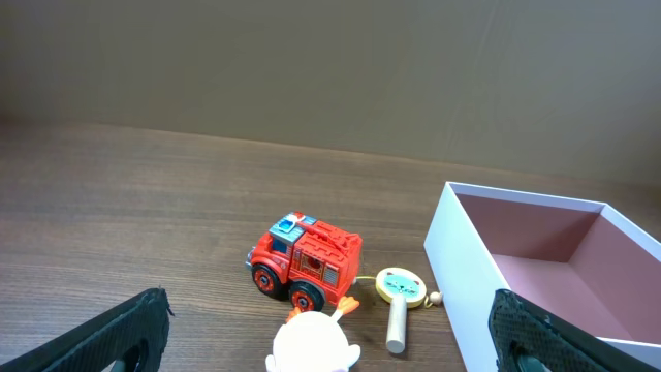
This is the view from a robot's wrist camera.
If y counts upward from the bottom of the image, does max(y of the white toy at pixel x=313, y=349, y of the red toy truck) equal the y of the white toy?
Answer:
No
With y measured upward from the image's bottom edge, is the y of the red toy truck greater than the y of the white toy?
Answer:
Yes
